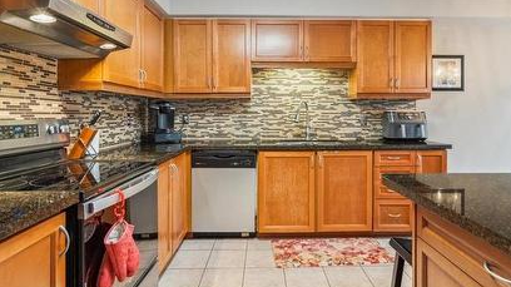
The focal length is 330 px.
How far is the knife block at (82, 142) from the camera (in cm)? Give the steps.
Endpoints: (91, 125), (73, 160)
Actual size ≈ 24.4 cm
Apparent size = √((91 - 73)² + (160 - 125)²) = 39 px
Depth = focal length · actual size / apparent size = 330 · 24.4 / 39 = 206.5 cm
